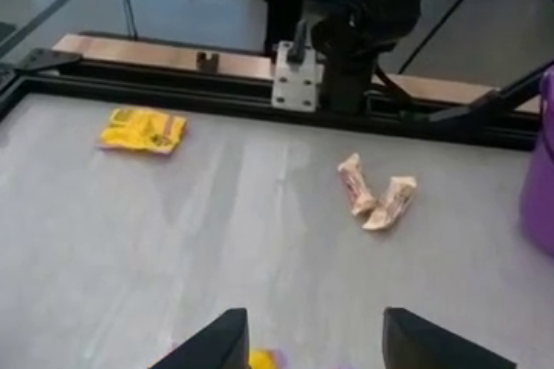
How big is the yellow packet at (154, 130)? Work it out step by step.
Physical span ≈ 7.8 cm
Edges: (107, 126), (183, 134)
Apparent span = √((183 - 107)² + (134 - 126)²) = 76 px
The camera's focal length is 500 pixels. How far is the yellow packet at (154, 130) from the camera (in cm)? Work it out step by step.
Depth = focal length × physical span / apparent span = 500 × 7.8 / 76 = 51.3 cm
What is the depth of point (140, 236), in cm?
41.1
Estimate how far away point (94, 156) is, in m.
0.486
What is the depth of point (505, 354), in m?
0.357
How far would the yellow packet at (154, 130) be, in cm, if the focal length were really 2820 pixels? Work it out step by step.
Depth = focal length × physical span / apparent span = 2820 × 7.8 / 76 = 289.4 cm
